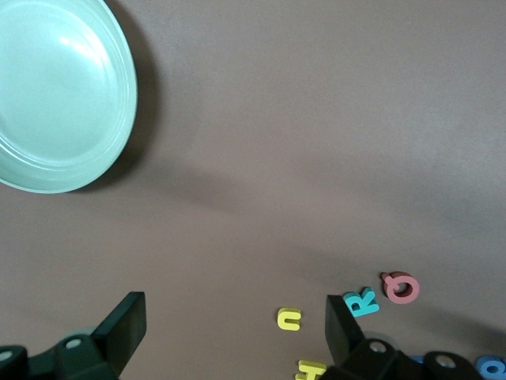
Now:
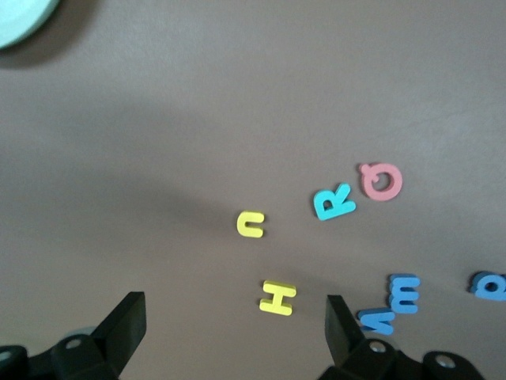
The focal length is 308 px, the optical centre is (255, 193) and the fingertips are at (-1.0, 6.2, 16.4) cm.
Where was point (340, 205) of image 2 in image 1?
[366, 308]
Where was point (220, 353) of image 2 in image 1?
out of view
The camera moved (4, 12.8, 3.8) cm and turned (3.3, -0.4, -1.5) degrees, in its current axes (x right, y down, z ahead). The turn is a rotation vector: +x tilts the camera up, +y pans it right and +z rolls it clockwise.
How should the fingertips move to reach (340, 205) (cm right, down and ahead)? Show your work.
Match in image 1: (366, 308)
Lens distortion: small
Corrected for the turn = (366, 308) rotated by (-3.3, 0.4, 1.5) degrees = (368, 332)
Shift in y = 332 - 205 = 127 px
Pixels from centre = 332 - 193 = 139 px
Depth = (focal length * move down - pixels from centre * move ahead) / shift = (308 * 12.8 - 139 * 3.8) / 127 = (3942.4 - 528.2) / 127 = 3414.2 / 127 = 26.9 cm
Right of the camera = (x - centre x) * depth / focal length = (340 - 255) * 26.9 / 308 = 7.4 cm
Down from the camera = (y - centre y) * depth / focal length = (205 - 193) * 26.9 / 308 = 1.0 cm
From the fingertips = (right, down, depth) - fingertips = (7.4, 1.0, 26.9) - (-1.0, 6.2, 16.4) = (8.4, -5.2, 10.5) cm
Would the fingertips close on that exact spot? no
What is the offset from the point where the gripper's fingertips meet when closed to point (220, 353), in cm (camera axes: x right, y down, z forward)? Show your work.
Match in image 1: out of view, so can't triangulate
Estimated depth ≈ 32.2 cm
Right of the camera ≈ -3.6 cm
Down from the camera ≈ 16.9 cm
From the fingertips = (right, down, depth) - fingertips = (-3.6, 16.9, 32.2) - (-1.0, 6.2, 16.4) = (-2.6, 10.7, 15.8) cm
Would the fingertips close on that exact spot? no
